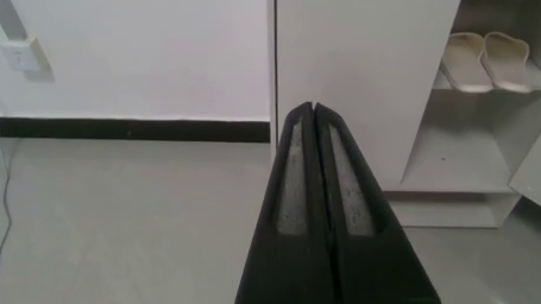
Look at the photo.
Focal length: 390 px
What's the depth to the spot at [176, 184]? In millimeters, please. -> About 949 millimeters
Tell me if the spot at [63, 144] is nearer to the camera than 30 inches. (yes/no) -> No
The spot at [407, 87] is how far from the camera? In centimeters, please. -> About 57.9 centimeters
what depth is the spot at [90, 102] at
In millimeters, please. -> About 966 millimeters
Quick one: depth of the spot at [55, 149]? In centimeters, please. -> About 103.1 centimeters
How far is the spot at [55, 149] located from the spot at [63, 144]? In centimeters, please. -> About 2.3 centimeters
